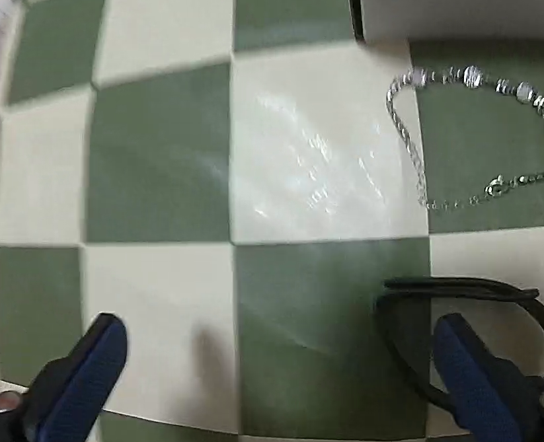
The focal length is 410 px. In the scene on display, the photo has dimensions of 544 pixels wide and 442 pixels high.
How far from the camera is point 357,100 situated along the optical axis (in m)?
0.146

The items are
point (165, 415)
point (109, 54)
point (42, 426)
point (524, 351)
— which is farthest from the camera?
point (109, 54)

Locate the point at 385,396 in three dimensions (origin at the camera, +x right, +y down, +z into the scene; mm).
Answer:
(41, 65, 135)

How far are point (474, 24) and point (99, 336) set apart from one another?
0.169 m

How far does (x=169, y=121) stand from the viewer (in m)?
0.163

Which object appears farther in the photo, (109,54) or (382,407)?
(109,54)

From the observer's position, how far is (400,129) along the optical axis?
14.2 cm

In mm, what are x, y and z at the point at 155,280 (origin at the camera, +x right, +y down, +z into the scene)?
(-47, 24, 159)

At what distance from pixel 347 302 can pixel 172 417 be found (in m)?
0.088

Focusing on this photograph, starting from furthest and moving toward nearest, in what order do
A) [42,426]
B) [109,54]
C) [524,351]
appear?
[109,54] > [524,351] > [42,426]

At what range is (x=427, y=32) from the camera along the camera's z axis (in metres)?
0.141

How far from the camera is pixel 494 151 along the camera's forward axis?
133 millimetres

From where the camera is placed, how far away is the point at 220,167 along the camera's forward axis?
156 mm

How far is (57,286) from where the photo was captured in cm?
17.0

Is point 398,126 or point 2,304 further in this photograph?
point 2,304

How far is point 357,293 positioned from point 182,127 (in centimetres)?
9.5

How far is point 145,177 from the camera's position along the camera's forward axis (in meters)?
0.164

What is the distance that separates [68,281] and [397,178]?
5.84 inches

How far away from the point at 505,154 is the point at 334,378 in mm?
105

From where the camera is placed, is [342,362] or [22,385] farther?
[22,385]

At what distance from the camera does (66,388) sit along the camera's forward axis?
0.076 meters

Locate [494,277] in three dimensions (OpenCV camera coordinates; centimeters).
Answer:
(8.0, 2.1, 13.0)

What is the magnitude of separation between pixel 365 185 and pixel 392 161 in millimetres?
13
